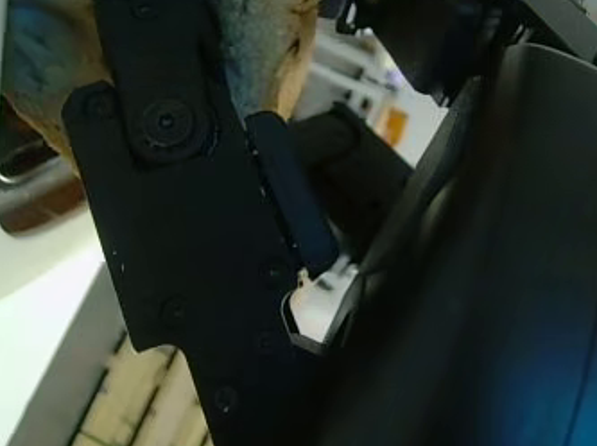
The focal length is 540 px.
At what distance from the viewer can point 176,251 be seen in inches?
2.96

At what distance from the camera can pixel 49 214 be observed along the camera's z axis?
11.8 cm

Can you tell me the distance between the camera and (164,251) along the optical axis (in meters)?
0.075

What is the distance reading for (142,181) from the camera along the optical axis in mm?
75

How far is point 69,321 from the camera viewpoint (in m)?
0.564

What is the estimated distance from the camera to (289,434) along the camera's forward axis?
0.073 m

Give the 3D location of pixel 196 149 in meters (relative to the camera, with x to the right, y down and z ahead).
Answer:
(-0.014, -0.010, 0.075)

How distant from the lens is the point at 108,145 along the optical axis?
2.99 inches

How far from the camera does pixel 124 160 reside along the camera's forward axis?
2.98 inches

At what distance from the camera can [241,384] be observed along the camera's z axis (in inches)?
2.91
